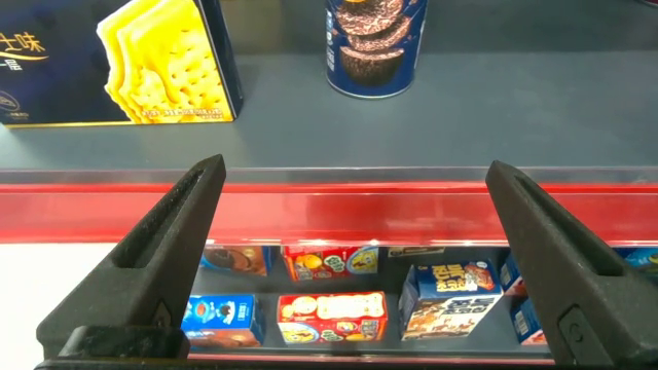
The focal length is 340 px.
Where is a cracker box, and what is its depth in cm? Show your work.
Pixel: (341, 317)
Endpoints: (278, 320), (386, 315)
Size in the image = √((386 - 278)² + (320 - 315)²) = 108 px
Real size ≈ 14.3 cm
Depth = focal length · real size / size in the image = 340 · 14.3 / 108 = 45.0 cm
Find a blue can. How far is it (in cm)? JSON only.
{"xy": [373, 26], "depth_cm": 18.6}
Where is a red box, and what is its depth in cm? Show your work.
Pixel: (314, 262)
Endpoints: (286, 263), (376, 263)
Size in the image = 376 - 286 = 90 px
Real size ≈ 14.3 cm
Depth = focal length · real size / size in the image = 340 · 14.3 / 90 = 54.0 cm
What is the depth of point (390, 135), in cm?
20.6
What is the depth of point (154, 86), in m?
0.20
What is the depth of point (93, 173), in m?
0.19
